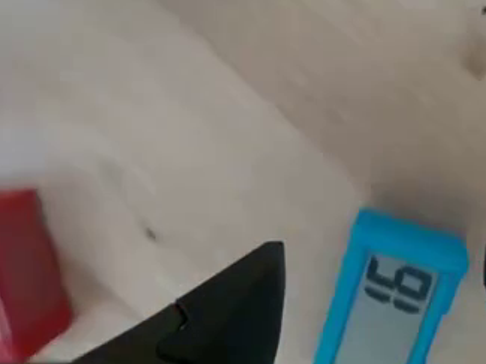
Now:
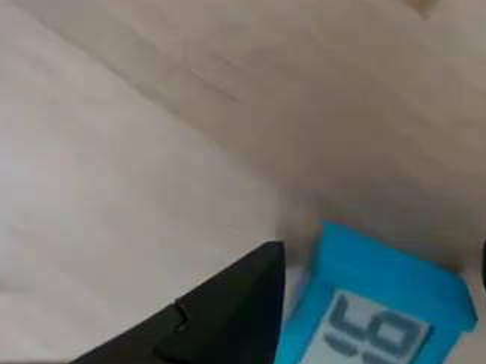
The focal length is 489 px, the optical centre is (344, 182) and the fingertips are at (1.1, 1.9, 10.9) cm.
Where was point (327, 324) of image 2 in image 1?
[365, 279]
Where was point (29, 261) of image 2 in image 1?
[181, 221]
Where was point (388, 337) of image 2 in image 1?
[410, 285]
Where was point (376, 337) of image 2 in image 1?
[401, 286]
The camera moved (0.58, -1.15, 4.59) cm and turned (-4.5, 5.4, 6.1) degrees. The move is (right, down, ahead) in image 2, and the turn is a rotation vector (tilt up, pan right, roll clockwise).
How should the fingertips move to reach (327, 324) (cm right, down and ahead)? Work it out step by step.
Match in image 1: (365, 279)
Lens distortion: small
Without the rotation = (365, 279) rotated by (4.5, -5.4, -6.1) degrees = (327, 239)
Parallax in y = 239 - 324 = -85 px
Pixels from centre = 239 - 182 = 57 px
Depth = (focal length · move down - pixels from centre · move ahead) / parallax = (489 · (-1.15) - 57 · 4.59) / (-85) = (-562.35 - 261.63) / (-85) = -823.98 / (-85) = 9.7 cm
Right of the camera = (x - centre x) · depth / focal length = (327 - 344) · 9.7 / 489 = -0.3 cm
Down from the camera = (y - centre y) · depth / focal length = (324 - 182) · 9.7 / 489 = 2.8 cm
Offset = (right, down, depth) - fingertips = (-0.3, 2.8, 9.7) - (1.1, 1.9, 10.9) = (-1.4, 0.9, -1.2) cm
Would closing now pinch that exact spot? yes
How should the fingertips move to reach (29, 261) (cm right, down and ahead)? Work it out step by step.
Match in image 1: (181, 221)
Lens distortion: small
Without the rotation = (181, 221) rotated by (4.5, -5.4, -6.1) degrees = (132, 203)
Parallax in x = 132 - 29 = 103 px
Pixels from centre = 132 - 344 = -212 px
Depth = (focal length · move right - pixels from centre · move ahead) / parallax = (489 · 0.58 - (-212) · 4.59) / 103 = (283.62 - (-973.08)) / 103 = 1256.7 / 103 = 12.2 cm
Right of the camera = (x - centre x) · depth / focal length = (29 - 344) · 12.2 / 489 = -7.9 cm
Down from the camera = (y - centre y) · depth / focal length = (261 - 182) · 12.2 / 489 = 2.0 cm
Offset = (right, down, depth) - fingertips = (-7.9, 2.0, 12.2) - (1.1, 1.9, 10.9) = (-9.0, 0.1, 1.3) cm
Would closing now pinch that exact spot? no
